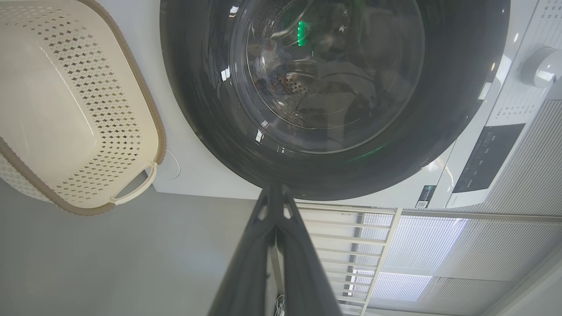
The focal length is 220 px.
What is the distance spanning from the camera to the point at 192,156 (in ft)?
1.518

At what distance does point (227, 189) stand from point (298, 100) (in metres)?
0.268

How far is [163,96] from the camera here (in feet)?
1.295

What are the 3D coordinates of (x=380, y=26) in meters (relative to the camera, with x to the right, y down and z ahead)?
(0.139, -0.179, 0.295)

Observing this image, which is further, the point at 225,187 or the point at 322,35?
the point at 225,187

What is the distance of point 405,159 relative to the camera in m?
0.348

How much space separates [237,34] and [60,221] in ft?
1.450

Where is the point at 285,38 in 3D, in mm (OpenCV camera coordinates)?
(6, -181, 331)

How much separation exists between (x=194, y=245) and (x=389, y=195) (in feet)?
2.263

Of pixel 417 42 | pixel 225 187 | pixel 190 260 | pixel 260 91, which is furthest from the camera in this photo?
pixel 190 260

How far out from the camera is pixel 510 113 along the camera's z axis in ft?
1.034

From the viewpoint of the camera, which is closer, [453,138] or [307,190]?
[453,138]

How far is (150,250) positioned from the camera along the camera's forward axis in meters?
0.567

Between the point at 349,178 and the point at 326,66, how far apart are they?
0.195 m

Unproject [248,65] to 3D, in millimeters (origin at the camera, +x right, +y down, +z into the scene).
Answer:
(-55, -150, 360)

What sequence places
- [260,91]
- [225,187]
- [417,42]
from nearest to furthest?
[417,42], [260,91], [225,187]

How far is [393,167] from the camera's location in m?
0.359

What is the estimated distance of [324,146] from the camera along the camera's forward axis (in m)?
0.387

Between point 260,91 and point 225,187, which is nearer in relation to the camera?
point 260,91

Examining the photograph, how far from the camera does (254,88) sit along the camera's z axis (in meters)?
0.379

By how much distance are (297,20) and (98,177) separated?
42.8 cm

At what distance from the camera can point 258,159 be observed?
395 mm

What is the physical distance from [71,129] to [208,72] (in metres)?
0.292
